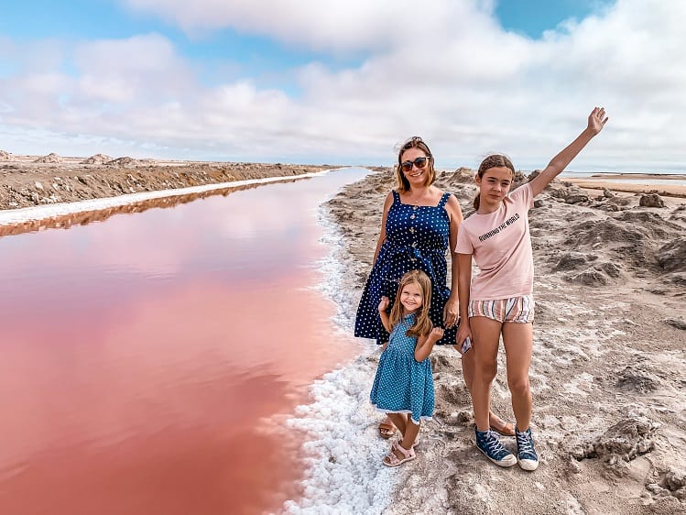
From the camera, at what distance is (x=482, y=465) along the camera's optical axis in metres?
3.02

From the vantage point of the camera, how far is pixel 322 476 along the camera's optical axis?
3.15 m

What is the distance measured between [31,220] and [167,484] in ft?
55.7

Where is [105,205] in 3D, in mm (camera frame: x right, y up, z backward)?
(-12354, 2693, -21919)

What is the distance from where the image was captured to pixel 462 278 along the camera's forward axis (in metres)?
2.97

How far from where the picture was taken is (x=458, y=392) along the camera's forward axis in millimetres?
4057

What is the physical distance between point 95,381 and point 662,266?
8746 millimetres

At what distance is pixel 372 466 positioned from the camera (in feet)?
10.6

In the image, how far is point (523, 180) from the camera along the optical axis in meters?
21.3

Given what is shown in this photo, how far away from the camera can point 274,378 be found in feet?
15.2

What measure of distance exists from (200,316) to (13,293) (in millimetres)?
3634

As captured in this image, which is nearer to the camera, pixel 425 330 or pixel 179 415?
pixel 425 330

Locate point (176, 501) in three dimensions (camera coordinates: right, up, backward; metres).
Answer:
(-1.15, -1.68, -2.90)

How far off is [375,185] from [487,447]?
102 ft

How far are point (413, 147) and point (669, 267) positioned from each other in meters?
6.49

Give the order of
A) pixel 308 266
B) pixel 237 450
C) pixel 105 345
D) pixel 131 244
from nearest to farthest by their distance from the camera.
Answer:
pixel 237 450 → pixel 105 345 → pixel 308 266 → pixel 131 244

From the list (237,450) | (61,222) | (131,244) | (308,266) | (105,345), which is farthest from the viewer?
(61,222)

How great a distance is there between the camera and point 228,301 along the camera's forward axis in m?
7.05

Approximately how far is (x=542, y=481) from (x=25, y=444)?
13.2ft

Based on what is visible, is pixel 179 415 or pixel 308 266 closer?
pixel 179 415

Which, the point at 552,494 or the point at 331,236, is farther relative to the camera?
the point at 331,236

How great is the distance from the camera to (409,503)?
2828 millimetres

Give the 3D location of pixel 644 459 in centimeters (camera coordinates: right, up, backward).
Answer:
(209, -140, -291)
